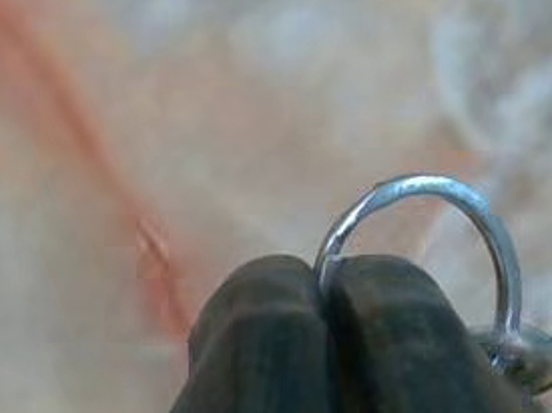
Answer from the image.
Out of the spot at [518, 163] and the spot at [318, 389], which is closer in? the spot at [318, 389]
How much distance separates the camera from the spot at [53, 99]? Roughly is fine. around 19 cm
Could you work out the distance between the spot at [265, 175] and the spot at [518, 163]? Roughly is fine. around 8 cm
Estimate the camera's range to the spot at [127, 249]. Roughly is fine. around 21 cm
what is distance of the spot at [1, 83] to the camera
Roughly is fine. around 19 cm
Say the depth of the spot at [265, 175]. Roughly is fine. around 21 cm
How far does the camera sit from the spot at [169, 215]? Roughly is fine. around 21 cm
